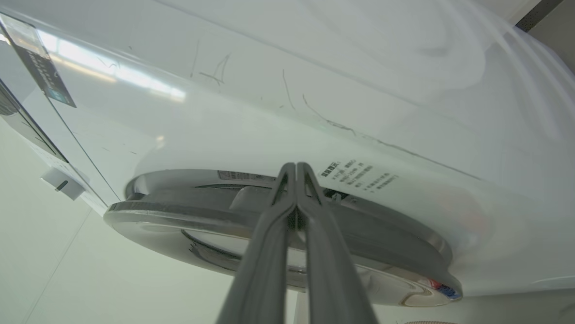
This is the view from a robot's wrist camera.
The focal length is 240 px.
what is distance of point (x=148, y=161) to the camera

8.3 in

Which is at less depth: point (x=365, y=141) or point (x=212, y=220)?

Point (x=365, y=141)

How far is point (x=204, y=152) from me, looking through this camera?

7.1 in

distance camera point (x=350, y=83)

6.5 in

